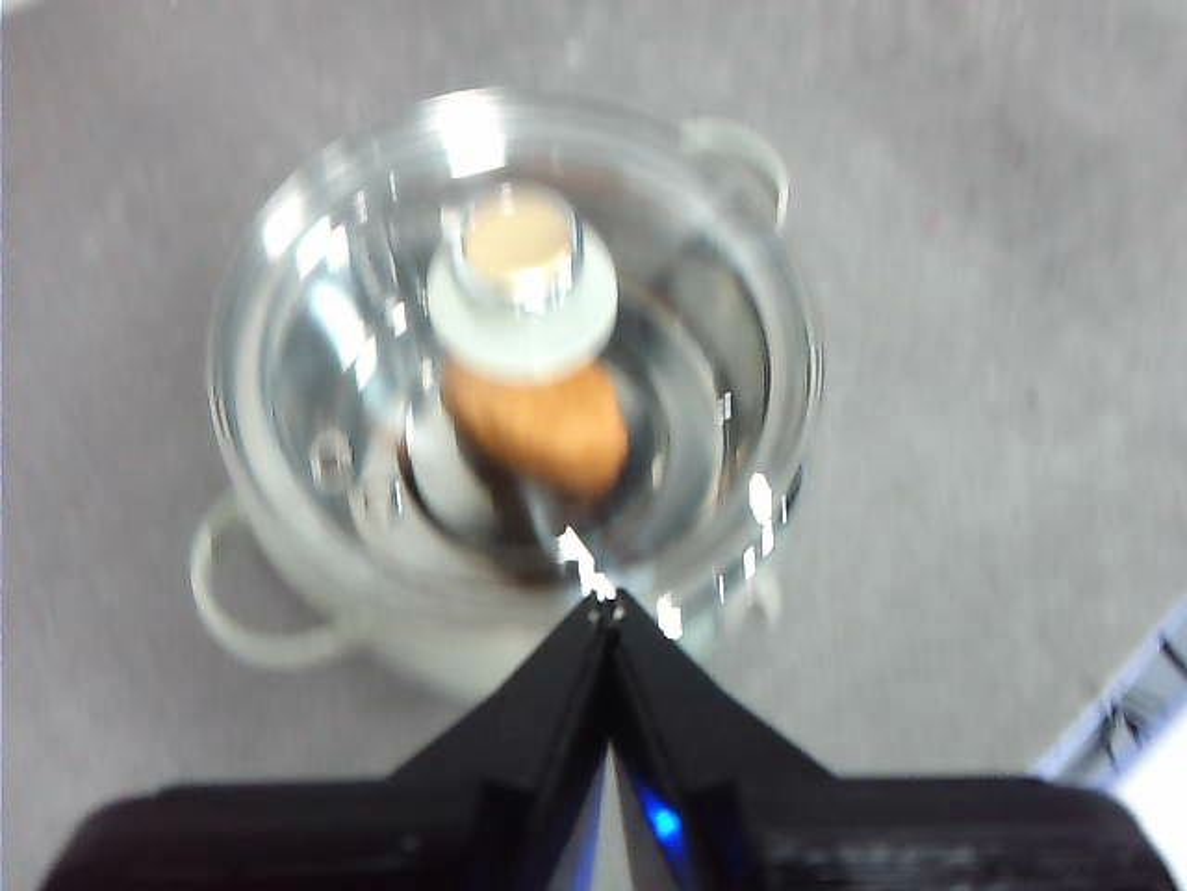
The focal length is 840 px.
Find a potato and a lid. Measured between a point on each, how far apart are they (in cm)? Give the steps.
Potato: at (542, 427), depth ~ 36.7 cm
Lid: at (318, 279), depth ~ 36.7 cm
Offset across the image ~ 11.7 cm
Depth offset = 36.7 - 36.7 = 0.0 cm
Total distance = sqrt(offset across the image**2 + depth offset**2) = sqrt(11.7**2 + 0.0**2) = 11.7 cm
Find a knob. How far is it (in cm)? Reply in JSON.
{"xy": [523, 283], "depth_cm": 28.4}
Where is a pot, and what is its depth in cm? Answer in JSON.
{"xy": [331, 554], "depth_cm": 30.5}
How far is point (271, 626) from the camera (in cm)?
42.9
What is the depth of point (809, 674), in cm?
43.0
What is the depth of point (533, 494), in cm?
42.4
